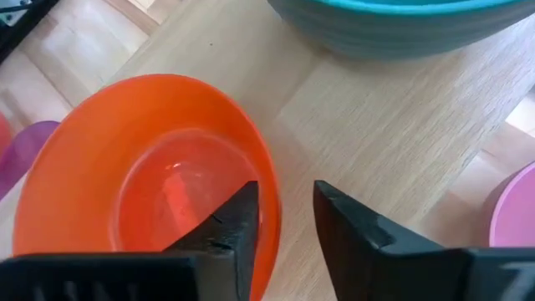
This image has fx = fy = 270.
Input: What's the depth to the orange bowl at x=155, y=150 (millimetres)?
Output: 156
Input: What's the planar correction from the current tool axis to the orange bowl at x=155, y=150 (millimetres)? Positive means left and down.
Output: [74, 0]
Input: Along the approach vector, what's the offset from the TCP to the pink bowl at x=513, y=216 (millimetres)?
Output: 98
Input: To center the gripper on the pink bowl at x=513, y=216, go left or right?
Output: right
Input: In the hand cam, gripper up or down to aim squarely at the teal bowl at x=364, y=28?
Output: up
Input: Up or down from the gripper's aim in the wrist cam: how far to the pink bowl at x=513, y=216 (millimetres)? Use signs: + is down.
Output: 77
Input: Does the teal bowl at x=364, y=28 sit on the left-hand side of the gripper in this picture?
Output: no
